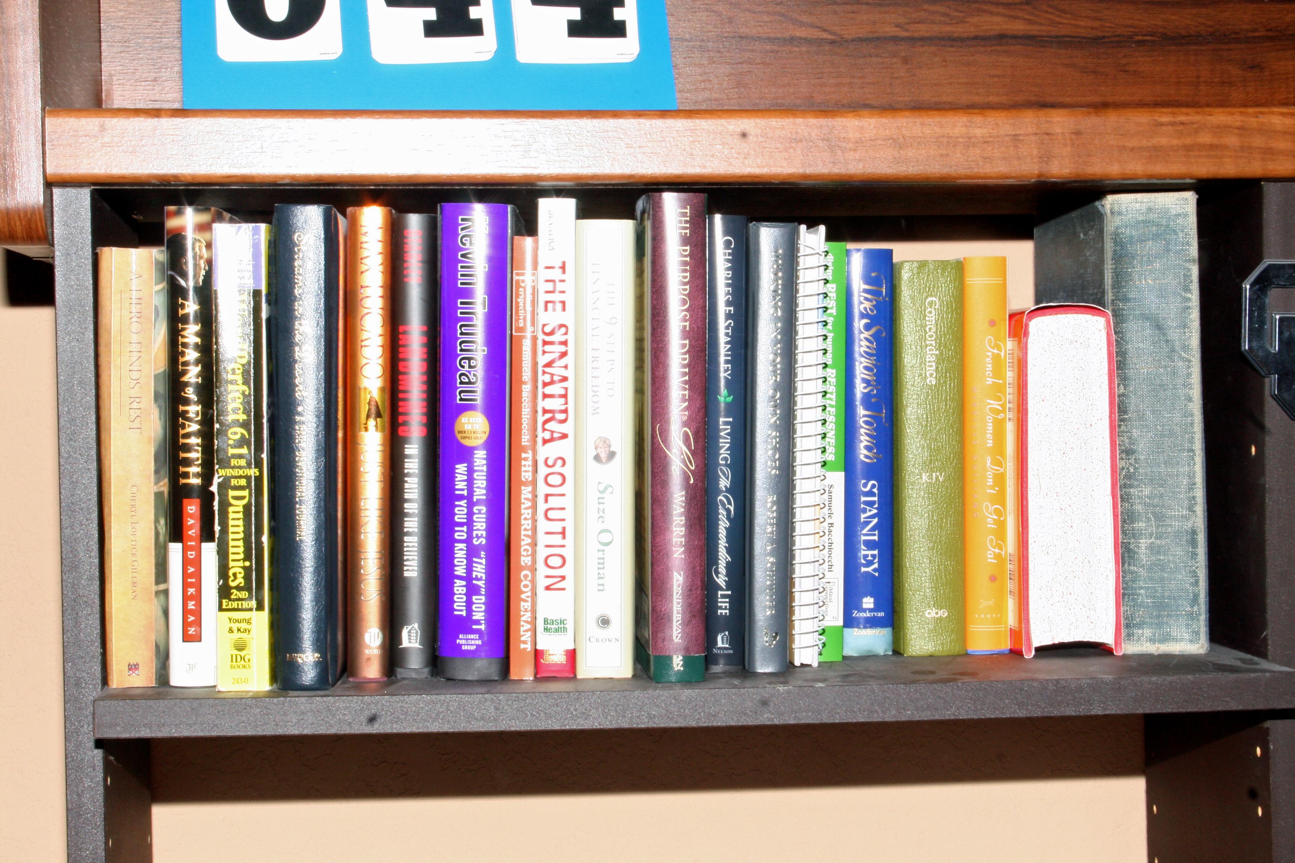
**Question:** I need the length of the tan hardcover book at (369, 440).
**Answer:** 229mm.

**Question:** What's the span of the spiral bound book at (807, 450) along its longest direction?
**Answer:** 220mm.

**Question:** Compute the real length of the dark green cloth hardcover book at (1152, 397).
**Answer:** 240mm.

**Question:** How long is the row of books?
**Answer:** 533mm.

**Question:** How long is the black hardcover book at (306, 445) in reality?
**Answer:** 230mm.

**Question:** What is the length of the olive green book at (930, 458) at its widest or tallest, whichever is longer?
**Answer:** 204mm.

